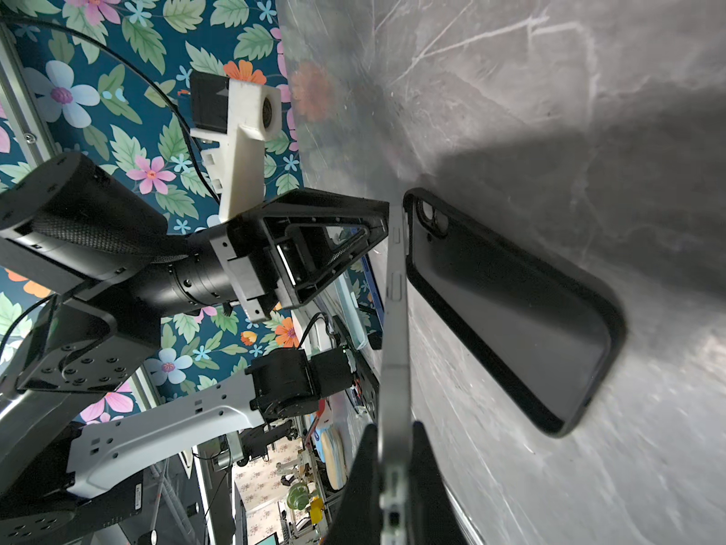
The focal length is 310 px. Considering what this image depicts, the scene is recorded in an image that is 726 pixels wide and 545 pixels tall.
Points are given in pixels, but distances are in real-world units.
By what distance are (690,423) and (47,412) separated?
1.270ft

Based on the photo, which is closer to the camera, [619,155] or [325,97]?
[619,155]

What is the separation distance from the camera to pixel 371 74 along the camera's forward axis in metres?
0.244

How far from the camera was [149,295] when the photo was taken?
0.785 ft

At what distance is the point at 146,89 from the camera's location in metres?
0.562

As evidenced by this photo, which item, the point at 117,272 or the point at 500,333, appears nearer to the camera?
the point at 500,333

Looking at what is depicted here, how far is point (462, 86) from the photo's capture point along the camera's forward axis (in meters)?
0.152

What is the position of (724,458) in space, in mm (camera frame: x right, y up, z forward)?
(110, -53, 83)

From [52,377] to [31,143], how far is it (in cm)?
46.5

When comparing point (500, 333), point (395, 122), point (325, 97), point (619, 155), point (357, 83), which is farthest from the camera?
point (325, 97)

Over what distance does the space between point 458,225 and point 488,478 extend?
0.551ft

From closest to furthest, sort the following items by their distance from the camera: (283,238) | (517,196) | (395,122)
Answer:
(517,196)
(283,238)
(395,122)

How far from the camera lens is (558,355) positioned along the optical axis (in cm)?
13.2

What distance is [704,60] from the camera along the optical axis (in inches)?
2.71

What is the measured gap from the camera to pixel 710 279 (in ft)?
0.254

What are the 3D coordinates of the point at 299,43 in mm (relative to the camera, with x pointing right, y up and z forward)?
(-85, 298, 425)

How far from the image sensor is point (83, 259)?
0.197 m

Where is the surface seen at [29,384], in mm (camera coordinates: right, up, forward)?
(-231, -72, 239)

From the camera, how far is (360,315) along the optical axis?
40.4 centimetres

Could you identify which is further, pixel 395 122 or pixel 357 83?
pixel 357 83

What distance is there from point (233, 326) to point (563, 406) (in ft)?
2.424

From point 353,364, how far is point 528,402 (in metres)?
0.350

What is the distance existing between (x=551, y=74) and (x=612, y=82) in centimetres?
2.4
